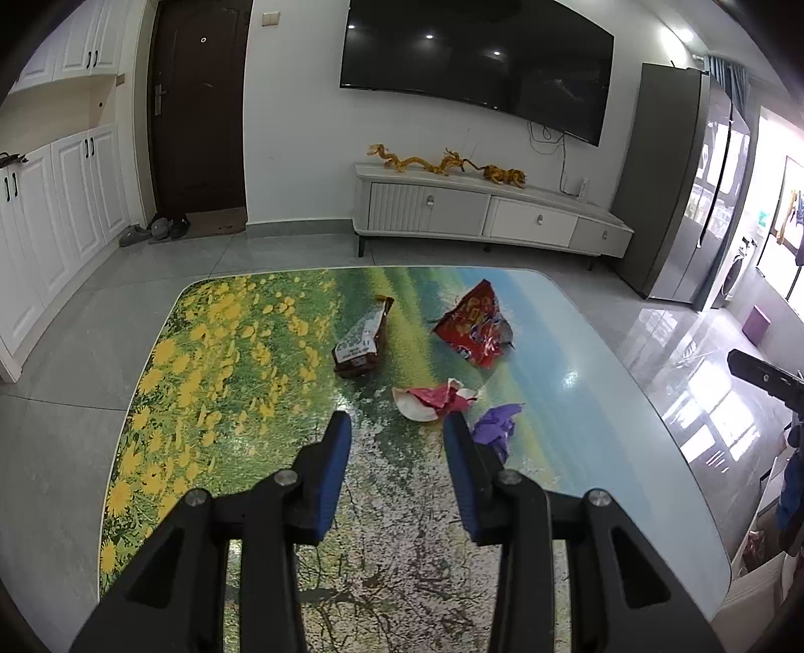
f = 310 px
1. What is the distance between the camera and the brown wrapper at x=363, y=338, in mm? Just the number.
270
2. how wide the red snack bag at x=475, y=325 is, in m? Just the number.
0.063
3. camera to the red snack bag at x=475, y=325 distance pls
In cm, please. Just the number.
29.9
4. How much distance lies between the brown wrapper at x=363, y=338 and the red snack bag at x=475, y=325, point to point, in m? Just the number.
0.111
